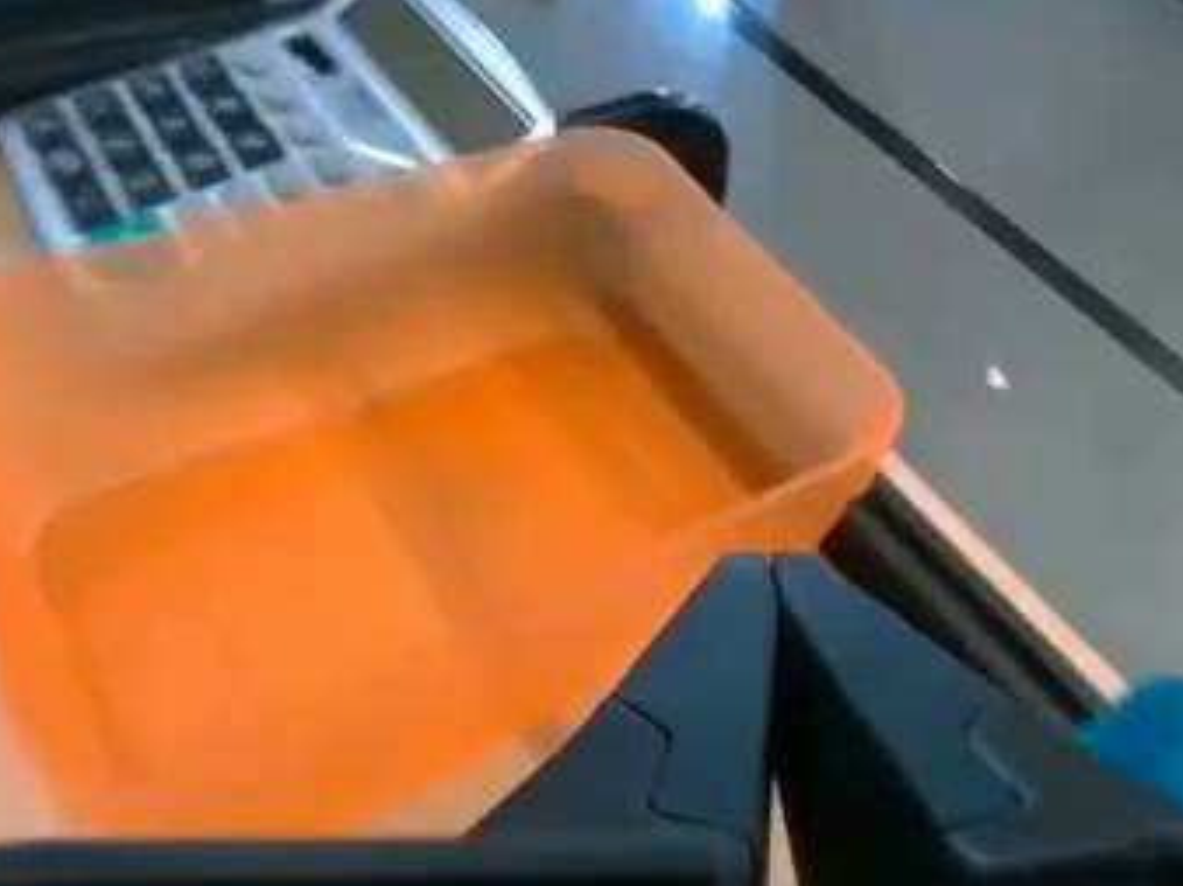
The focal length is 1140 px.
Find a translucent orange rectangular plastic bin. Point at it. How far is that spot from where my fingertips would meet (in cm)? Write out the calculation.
Where the fingertips would meet: pixel (780, 600), depth ≈ 10.9 cm
Translucent orange rectangular plastic bin: pixel (358, 439), depth ≈ 30.7 cm
Ahead = object depth − fingertip depth = 30.7 − 10.9 = 19.8 cm
Right of the fingertips ≈ -9.5 cm
Down from the fingertips ≈ -1.0 cm
Total distance = √(ahead² + right² + down²) = √(19.8² + (-9.5)² + (-1.0)²) = 22.0 cm
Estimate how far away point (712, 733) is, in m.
0.07
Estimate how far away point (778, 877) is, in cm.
23.9
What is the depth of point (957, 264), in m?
1.88
